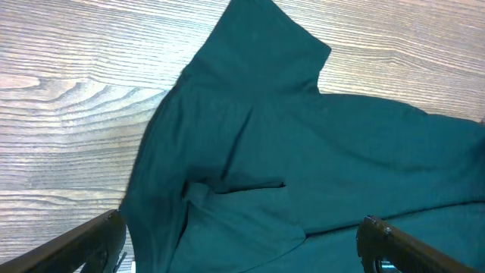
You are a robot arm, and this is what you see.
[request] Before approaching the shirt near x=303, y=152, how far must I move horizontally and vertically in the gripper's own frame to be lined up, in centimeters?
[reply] right: 8.7 / down: 10.3
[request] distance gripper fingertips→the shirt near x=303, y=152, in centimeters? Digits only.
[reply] 27.4
